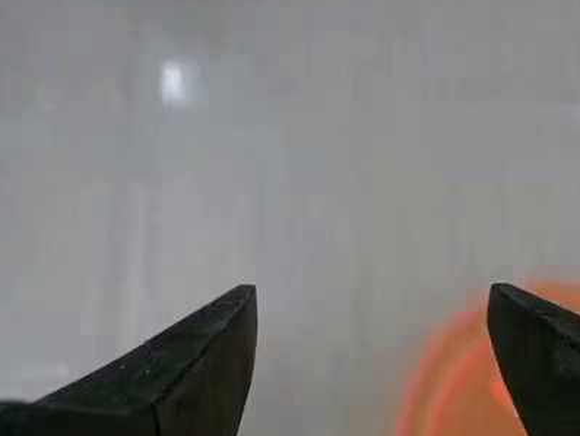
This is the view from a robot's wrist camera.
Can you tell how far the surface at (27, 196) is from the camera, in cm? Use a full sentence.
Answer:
The surface at (27, 196) has a depth from the camera of 20.6 centimetres.
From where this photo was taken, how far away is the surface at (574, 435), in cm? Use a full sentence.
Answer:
The surface at (574, 435) sits 7.0 centimetres from the camera.
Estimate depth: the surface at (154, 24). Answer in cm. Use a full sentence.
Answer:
From where the picture was taken, the surface at (154, 24) is about 23.8 centimetres away.
